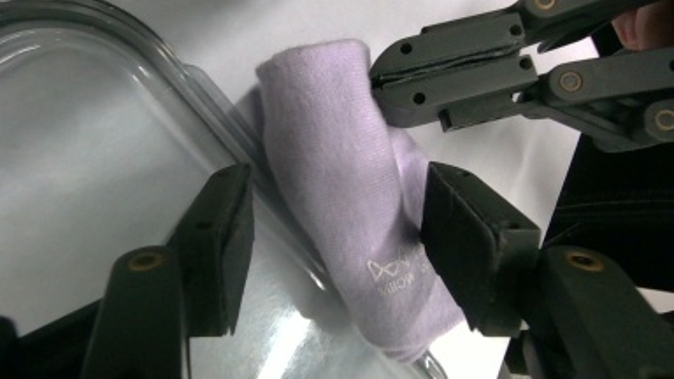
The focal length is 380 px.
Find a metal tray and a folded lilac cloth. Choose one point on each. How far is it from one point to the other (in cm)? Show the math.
Metal tray: pixel (62, 134), depth ≈ 8.9 cm
Folded lilac cloth: pixel (325, 134), depth ≈ 9.4 cm
Difference across the image ≈ 6.2 cm
Depth difference = 9.4 − 8.9 = 0.5 cm
Straight-line distance = √(difference across the image² + depth difference²) = √(6.2² + 0.5²) = 6.2 cm
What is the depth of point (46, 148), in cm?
8.6
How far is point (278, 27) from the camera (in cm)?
13.1
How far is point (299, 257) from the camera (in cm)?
12.2
